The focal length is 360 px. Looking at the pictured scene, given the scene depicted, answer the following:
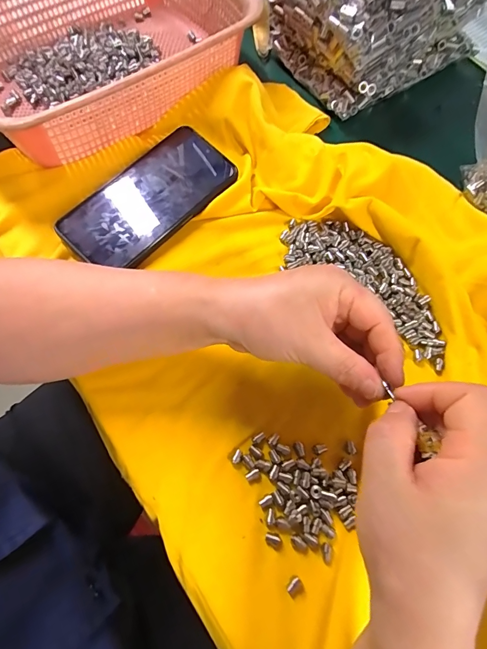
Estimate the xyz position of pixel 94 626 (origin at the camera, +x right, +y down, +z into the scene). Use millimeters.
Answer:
(-90, 183, 217)

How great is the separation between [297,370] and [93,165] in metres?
0.273

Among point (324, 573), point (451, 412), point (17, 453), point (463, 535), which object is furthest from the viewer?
point (17, 453)

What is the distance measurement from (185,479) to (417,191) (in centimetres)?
32.7

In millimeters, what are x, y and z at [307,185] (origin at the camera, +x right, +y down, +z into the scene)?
(60, -130, 334)

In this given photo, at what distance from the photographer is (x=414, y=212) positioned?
34.4 cm

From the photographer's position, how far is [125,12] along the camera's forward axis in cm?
43.5

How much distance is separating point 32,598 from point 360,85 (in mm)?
489

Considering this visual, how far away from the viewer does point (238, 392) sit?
0.918ft

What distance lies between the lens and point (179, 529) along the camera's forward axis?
0.244 m

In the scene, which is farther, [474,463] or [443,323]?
[443,323]

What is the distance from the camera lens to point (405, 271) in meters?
0.320

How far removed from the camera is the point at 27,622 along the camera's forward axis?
0.196m

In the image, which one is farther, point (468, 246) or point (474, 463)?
point (468, 246)

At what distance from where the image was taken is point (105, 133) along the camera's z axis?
1.099 ft

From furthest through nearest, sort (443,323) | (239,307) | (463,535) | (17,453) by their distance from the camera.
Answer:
1. (17,453)
2. (443,323)
3. (239,307)
4. (463,535)

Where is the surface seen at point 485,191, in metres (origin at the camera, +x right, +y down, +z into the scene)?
(0.227, -0.126, 0.337)

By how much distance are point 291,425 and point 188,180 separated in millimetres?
237

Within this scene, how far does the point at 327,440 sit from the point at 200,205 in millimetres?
231

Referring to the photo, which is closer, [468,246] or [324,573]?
[324,573]

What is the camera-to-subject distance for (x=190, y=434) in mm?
268

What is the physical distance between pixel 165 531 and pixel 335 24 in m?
0.445

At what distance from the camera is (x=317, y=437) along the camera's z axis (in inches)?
10.52
